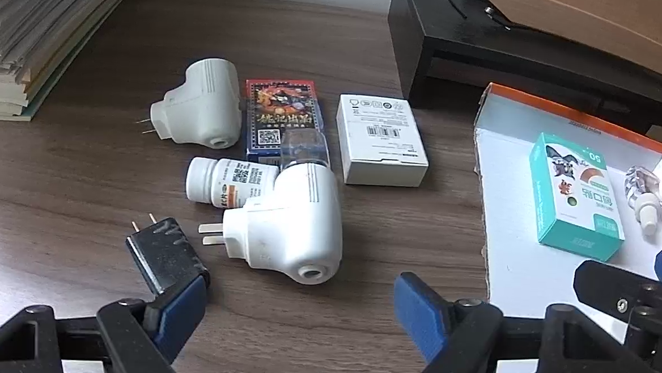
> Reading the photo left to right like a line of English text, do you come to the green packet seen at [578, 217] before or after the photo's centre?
after
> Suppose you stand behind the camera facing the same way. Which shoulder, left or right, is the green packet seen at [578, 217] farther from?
left
